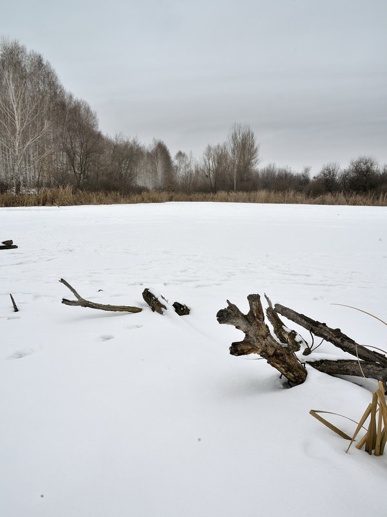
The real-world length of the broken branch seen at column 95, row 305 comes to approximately 0.91 metres.
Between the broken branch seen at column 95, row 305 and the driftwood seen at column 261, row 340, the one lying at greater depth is the broken branch.
